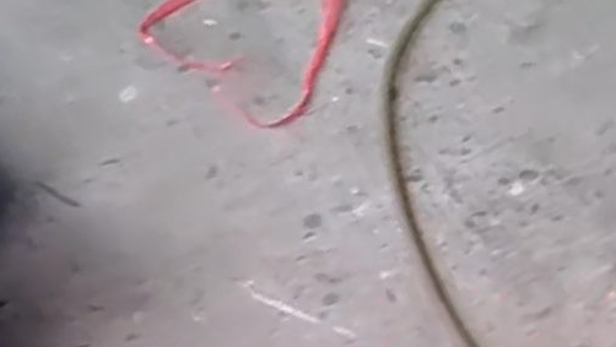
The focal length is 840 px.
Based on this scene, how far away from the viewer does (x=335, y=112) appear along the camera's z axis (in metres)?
0.635

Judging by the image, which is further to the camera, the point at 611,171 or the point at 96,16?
the point at 96,16

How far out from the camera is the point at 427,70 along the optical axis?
2.136 feet

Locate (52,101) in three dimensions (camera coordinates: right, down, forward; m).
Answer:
(-0.197, -0.056, 0.660)

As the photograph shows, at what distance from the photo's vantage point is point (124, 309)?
55.7 centimetres

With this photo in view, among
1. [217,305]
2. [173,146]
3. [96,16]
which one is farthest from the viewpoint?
[96,16]

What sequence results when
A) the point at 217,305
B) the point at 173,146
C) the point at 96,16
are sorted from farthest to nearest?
the point at 96,16 → the point at 173,146 → the point at 217,305

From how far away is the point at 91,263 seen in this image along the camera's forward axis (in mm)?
579

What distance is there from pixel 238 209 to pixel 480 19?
255mm

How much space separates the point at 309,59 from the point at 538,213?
21.6 cm

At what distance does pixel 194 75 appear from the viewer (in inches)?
25.92

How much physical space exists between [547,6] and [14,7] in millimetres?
440

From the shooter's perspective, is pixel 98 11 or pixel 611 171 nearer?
pixel 611 171

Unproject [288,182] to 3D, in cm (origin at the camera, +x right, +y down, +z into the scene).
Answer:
(-1.3, 0.6, 60.4)

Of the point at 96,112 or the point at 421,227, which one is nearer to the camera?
the point at 421,227

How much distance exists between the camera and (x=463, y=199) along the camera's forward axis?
586 millimetres

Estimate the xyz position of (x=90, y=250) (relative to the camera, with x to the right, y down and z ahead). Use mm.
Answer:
(-149, 53, 583)

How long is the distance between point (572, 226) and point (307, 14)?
27.5 cm

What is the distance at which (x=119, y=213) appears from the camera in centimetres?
59.9

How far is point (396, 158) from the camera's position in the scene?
1.996 feet

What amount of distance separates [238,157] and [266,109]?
0.047 metres

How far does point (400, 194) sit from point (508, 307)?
0.359 feet

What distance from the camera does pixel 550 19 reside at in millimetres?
674
